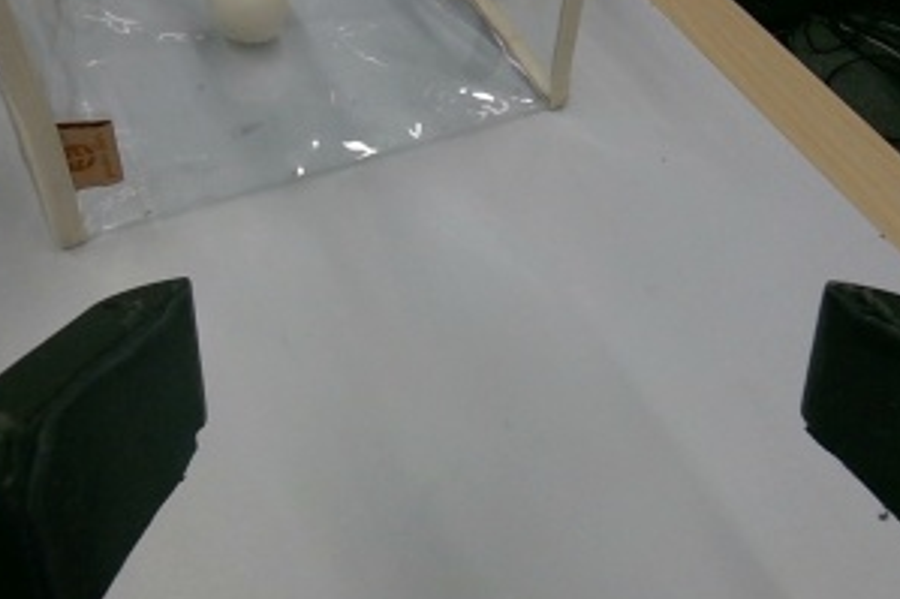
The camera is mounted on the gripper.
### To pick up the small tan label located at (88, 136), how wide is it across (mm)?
16 millimetres.

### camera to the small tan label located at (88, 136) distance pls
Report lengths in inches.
8.9 inches.

